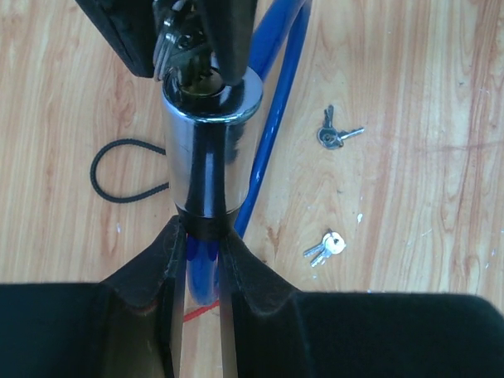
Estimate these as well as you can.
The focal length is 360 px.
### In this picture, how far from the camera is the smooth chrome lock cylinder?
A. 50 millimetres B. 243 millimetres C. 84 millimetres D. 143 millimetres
C. 84 millimetres

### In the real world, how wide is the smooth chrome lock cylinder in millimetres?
24 millimetres

